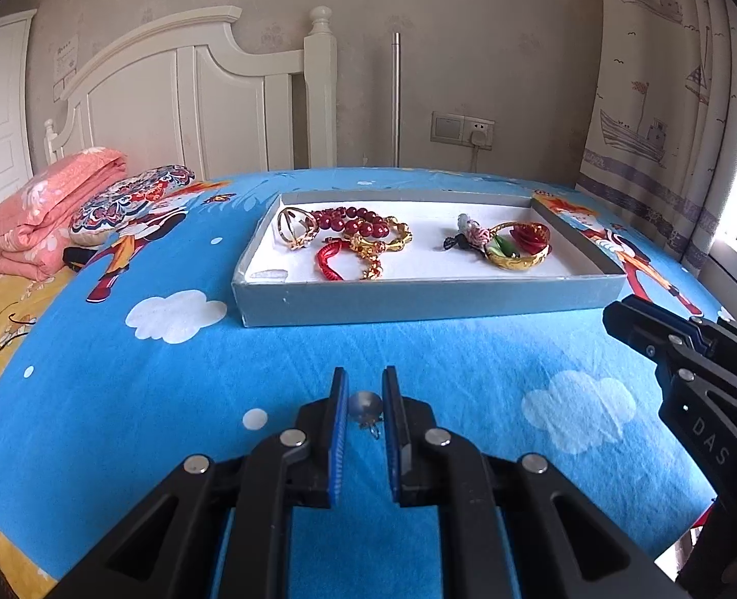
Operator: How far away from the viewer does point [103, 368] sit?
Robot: Measured from the camera, point [103, 368] is 15.1 centimeters away.
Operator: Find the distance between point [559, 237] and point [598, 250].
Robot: A string stretched from point [559, 237] to point [598, 250] would measure 5.9 centimeters.
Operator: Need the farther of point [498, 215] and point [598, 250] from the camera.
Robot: Of the pair point [498, 215] and point [598, 250], the one farther out is point [498, 215].
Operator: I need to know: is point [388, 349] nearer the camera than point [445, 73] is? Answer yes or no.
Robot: yes
